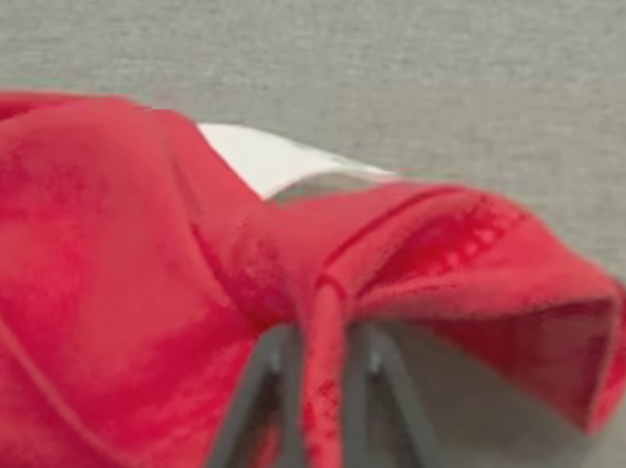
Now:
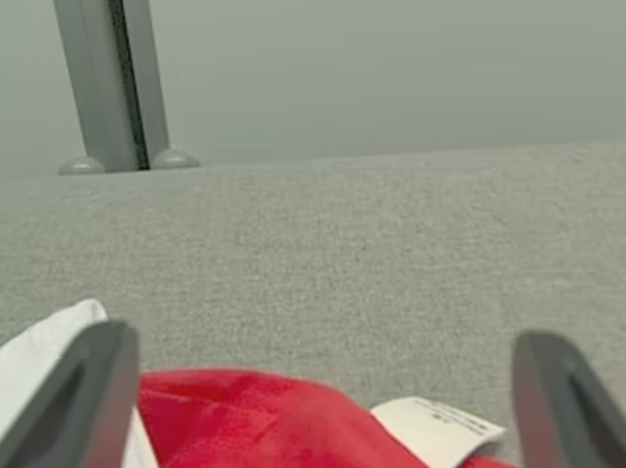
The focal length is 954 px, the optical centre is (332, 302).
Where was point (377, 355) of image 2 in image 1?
out of view
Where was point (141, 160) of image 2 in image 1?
out of view
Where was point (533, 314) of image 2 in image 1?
out of view
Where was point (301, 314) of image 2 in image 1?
[523, 95]
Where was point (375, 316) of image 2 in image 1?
out of view
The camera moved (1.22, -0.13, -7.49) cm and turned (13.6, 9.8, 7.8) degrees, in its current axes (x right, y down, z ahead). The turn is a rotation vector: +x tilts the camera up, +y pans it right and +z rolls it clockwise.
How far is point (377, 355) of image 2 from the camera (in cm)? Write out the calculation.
Same point in image 1: out of view, so can't triangulate
Depth: about 28.2 cm
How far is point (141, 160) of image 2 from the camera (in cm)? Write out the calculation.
Same point in image 1: out of view, so can't triangulate
Depth: about 72.4 cm
